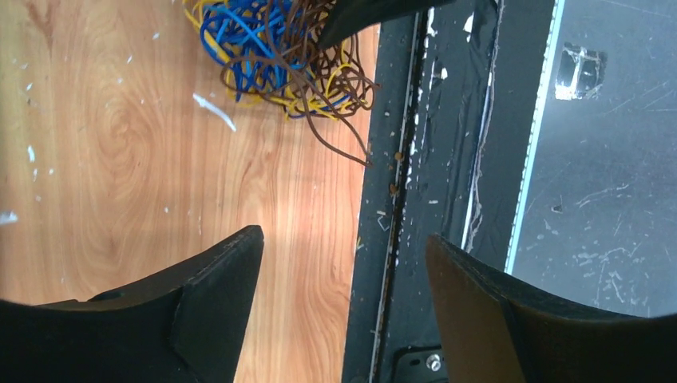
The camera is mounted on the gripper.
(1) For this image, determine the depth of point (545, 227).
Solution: The depth is 34 centimeters.
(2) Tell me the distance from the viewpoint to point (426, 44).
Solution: 27 centimeters or so.
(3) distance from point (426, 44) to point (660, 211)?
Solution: My estimate is 35 centimeters.
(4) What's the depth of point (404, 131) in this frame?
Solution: I'd estimate 28 centimeters.
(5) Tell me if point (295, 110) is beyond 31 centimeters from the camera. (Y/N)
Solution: N
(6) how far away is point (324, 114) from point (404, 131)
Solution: Around 8 centimeters.
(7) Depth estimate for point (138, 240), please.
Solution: 23 centimeters from the camera.
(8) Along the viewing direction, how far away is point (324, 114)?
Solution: Point (324, 114) sits about 24 centimeters away.
